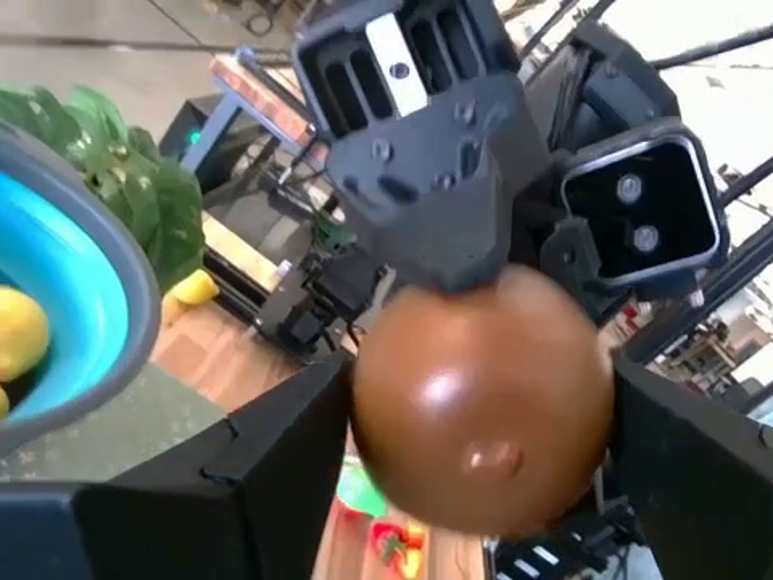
(1) Would pulling the bowl located at (15, 226) to the right bring it closer to the centre of the photo?
Solution: yes
(2) Does moving the bowl located at (15, 226) to the image centre require increasing its x-coordinate?
Solution: yes
